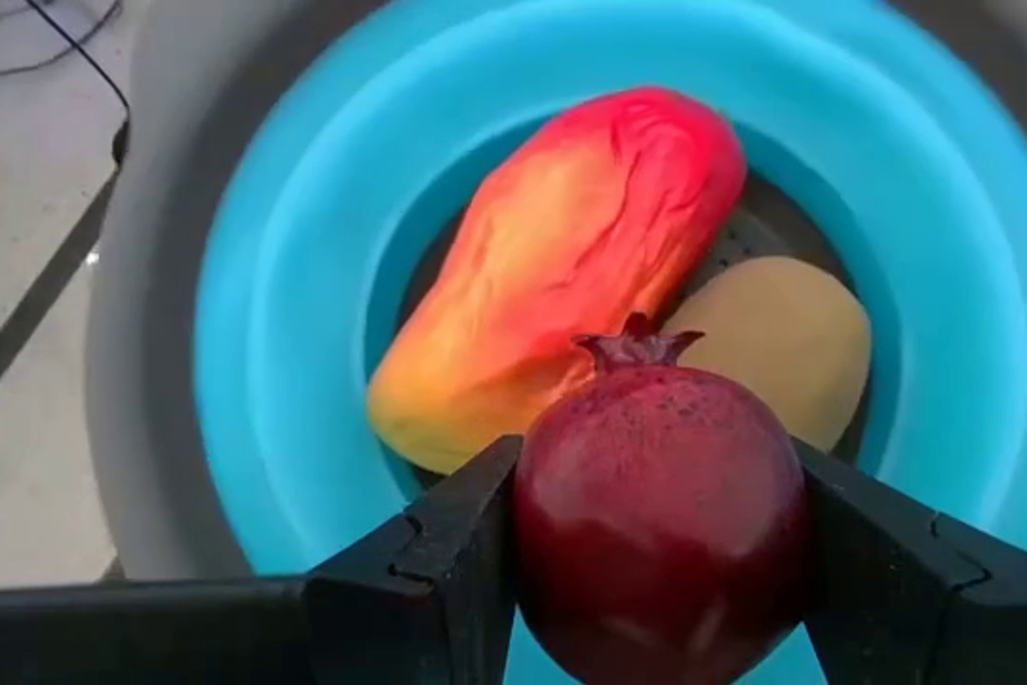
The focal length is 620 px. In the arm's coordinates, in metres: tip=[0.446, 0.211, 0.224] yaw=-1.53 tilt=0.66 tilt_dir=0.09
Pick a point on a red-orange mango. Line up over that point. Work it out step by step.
Red-orange mango: at (567, 267)
Where the gripper would land: (647, 456)
Gap right in the picture ≈ -0.015 m
Gap up in the picture ≈ 0.044 m
Picture right, in the arm's axes = (cos(yaw), sin(yaw)) = (cos(-1.53), sin(-1.53)) = (0.041, -0.999)
Picture up, in the arm's axes = (-sin(yaw), cos(yaw)) = (0.999, 0.041)
Move = gap right · picture right + gap up · picture up = -0.015 · (0.041, -0.999) + 0.044 · (0.999, 0.041) = (0.043, 0.017) m
New position = tip + move = (0.446, 0.211) + (0.043, 0.017) = (0.489, 0.228) m
Length of the move = √(0.043² + 0.017²) = 0.046 m
Lined up before the move (within 0.02 m)? 0.046 ≥ 0.02, so no
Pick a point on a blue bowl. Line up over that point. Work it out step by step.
Blue bowl: at (967, 286)
Where the gripper would land: (647, 456)
Gap right in the picture ≈ 0.075 m
Gap up in the picture ≈ 0.041 m
Picture right, in the arm's axes = (cos(yaw), sin(yaw)) = (cos(-1.53), sin(-1.53)) = (0.041, -0.999)
Picture up, in the arm's axes = (-sin(yaw), cos(yaw)) = (0.999, 0.041)
Move = gap right · picture right + gap up · picture up = 0.075 · (0.041, -0.999) + 0.041 · (0.999, 0.041) = (0.044, -0.073) m
New position = tip + move = (0.446, 0.211) + (0.044, -0.073) = (0.490, 0.138) m
Length of the move = √(0.044² + (-0.073)²) = 0.085 m
Lined up before the move (within 0.02 m)? 0.085 ≥ 0.02, so no
